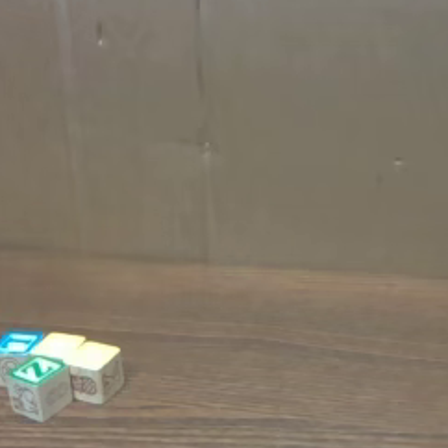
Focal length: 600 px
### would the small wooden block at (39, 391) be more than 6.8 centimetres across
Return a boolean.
false

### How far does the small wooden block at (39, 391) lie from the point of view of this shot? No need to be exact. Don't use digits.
forty centimetres

